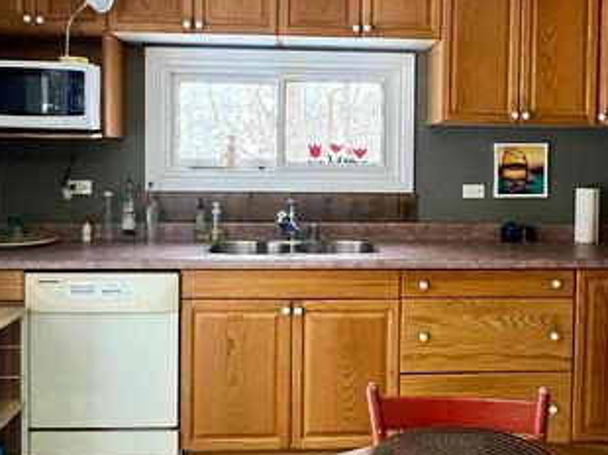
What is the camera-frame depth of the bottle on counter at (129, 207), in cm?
304.7
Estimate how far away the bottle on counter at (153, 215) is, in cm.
309.0
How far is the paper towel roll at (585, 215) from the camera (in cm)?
318.4
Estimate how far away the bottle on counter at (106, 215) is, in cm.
308.6
